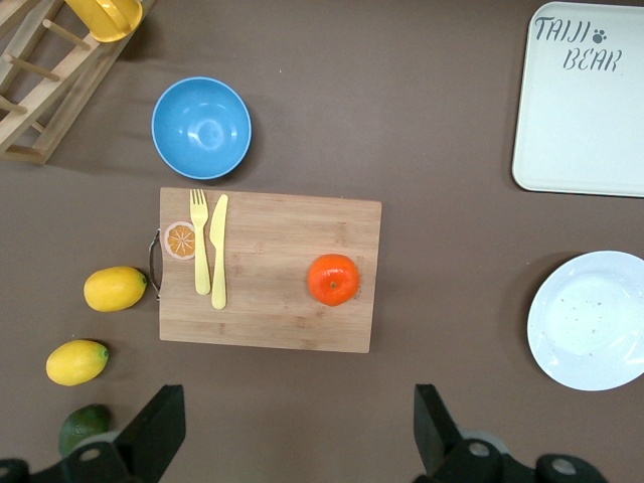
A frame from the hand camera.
1. I wonder which is closer to the gripper fingertips, the orange seen at (334, 276) or the wooden cutting board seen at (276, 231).
the orange
